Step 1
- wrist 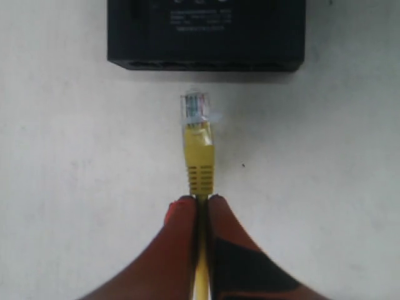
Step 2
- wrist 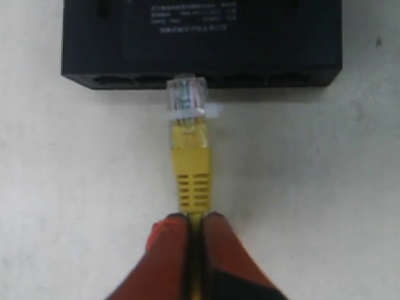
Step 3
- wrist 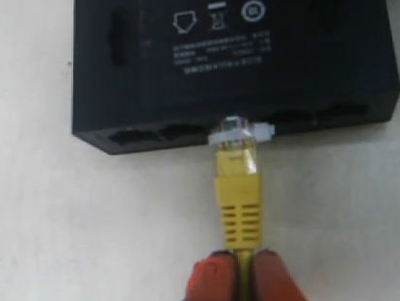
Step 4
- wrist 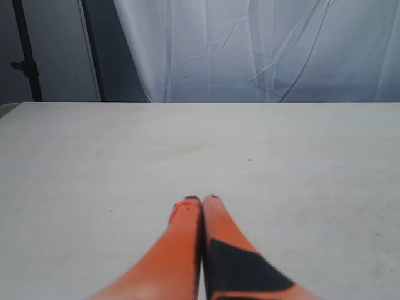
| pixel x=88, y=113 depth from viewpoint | 0.64 meters |
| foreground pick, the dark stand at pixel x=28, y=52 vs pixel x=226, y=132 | pixel x=226, y=132 |
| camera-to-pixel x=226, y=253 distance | 0.08 meters |
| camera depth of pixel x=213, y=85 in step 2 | 0.13 meters |
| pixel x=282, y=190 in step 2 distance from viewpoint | 0.13 meters |
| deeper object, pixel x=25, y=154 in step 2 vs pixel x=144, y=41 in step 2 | pixel x=25, y=154 in step 2 |
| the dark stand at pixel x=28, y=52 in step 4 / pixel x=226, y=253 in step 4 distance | 0.78 meters |
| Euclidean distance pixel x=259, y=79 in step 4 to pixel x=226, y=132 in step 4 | 0.23 meters |
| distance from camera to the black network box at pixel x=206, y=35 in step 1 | 0.12 meters |
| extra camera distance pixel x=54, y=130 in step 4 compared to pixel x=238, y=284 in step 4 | 0.52 meters |
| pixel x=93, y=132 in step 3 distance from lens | 0.12 meters |
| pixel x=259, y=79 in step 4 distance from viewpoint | 0.73 meters |
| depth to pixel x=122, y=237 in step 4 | 0.35 meters |
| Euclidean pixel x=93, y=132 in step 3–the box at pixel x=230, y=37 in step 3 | 0.04 meters |
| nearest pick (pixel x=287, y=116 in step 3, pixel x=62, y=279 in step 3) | pixel x=287, y=116 in step 3 |
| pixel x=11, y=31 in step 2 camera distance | 0.15 meters |
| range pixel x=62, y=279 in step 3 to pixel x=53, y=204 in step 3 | 0.02 meters |
